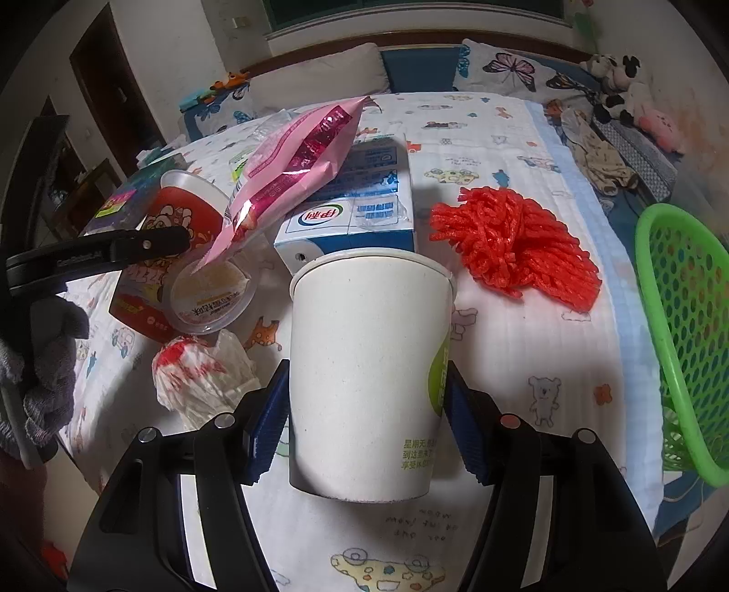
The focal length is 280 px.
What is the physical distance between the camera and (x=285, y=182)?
0.401 feet

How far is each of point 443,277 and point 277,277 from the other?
0.130 metres

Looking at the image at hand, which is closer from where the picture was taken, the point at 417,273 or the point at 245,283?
the point at 417,273

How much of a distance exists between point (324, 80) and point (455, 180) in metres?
1.023

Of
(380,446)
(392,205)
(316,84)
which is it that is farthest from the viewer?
(316,84)

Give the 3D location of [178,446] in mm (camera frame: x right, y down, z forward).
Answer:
(-56, 46, 61)

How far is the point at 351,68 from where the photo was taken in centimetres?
84.6

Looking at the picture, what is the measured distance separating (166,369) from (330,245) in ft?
0.322

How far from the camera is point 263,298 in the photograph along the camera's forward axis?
185 millimetres

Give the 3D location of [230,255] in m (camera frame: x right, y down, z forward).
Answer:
(-0.068, -0.019, 0.128)

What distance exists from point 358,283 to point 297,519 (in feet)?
0.380

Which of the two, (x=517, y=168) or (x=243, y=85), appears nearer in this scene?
(x=517, y=168)

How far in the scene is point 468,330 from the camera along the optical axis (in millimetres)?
144

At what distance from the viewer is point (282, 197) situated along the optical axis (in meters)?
0.123

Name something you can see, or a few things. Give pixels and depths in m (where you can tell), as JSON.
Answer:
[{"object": "pink snack bag", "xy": [296, 154], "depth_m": 0.117}, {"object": "white paper cup", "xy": [364, 364], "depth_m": 0.085}, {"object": "crumpled white wrapper", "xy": [200, 373], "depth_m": 0.107}, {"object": "green perforated basket", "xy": [684, 318]}, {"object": "blue-and-white milk carton", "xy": [359, 205], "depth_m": 0.127}, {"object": "clear pudding cup", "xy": [210, 291]}]

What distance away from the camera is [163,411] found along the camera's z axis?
144 millimetres

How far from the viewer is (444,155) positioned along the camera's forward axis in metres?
0.255

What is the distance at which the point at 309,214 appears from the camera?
12.9cm
